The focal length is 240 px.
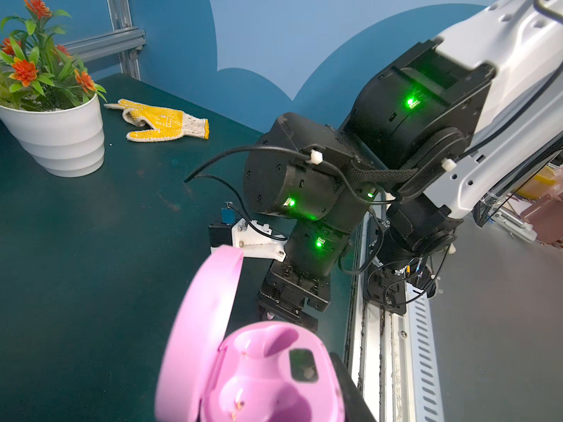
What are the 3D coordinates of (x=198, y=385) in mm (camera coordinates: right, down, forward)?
(-23, 45, 60)

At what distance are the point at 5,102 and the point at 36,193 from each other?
0.120m

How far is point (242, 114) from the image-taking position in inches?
27.13

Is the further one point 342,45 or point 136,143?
point 342,45

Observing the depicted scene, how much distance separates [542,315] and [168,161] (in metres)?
0.792

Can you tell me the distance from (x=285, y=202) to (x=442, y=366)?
0.369 meters

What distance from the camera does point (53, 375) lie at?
0.717 feet

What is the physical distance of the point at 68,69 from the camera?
0.331 m

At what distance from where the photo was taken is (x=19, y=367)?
0.215 m

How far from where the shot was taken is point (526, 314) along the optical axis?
0.470m

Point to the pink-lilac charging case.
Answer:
(263, 373)

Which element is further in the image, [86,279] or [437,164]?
[86,279]

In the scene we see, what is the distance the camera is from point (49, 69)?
1.042ft

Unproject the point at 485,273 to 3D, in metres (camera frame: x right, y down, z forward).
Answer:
(0.426, 0.125, 0.515)

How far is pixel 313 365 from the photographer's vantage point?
0.067m

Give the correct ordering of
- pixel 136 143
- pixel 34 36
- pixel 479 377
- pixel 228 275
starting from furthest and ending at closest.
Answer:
pixel 136 143
pixel 479 377
pixel 34 36
pixel 228 275

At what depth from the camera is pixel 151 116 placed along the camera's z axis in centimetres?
53.1

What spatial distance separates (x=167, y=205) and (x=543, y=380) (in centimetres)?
67.1
